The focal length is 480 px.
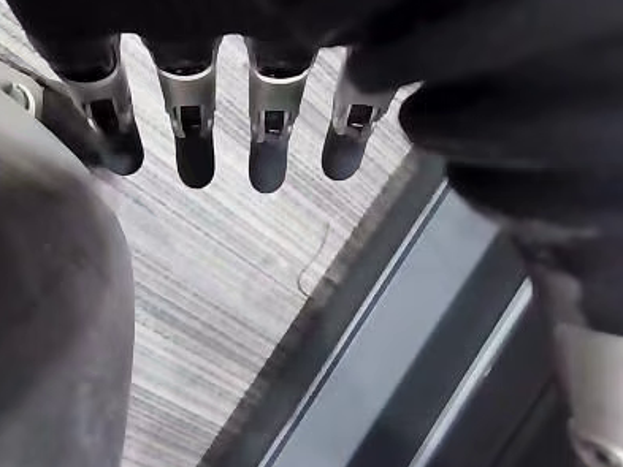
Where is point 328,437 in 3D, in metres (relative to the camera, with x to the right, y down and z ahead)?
(0.022, 0.244, 0.556)

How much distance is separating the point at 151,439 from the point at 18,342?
0.58m

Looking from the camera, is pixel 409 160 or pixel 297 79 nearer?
pixel 297 79

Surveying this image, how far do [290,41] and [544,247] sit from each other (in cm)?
5.3

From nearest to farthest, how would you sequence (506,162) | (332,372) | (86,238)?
(506,162), (86,238), (332,372)

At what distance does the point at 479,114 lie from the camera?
2.80 inches

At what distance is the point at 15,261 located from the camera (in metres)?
0.11

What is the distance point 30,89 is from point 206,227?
0.802ft

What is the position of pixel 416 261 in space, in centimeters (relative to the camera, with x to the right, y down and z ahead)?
(12.2, 3.6, 59.0)

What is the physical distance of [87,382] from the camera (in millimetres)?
114

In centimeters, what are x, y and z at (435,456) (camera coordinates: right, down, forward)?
(16.3, 29.6, 63.1)

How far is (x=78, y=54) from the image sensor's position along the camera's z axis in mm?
98

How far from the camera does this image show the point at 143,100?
564mm

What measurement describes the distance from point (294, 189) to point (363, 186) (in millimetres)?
107

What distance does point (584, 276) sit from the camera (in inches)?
2.98

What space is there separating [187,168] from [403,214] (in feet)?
1.68

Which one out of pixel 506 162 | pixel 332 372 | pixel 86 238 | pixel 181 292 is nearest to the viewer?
pixel 506 162

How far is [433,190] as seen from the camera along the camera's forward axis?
61.4 centimetres

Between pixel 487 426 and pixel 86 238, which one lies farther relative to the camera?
pixel 487 426

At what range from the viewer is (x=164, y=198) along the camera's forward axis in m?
0.58

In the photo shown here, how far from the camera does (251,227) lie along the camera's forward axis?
2.094 ft

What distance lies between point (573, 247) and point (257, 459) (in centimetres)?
54.0
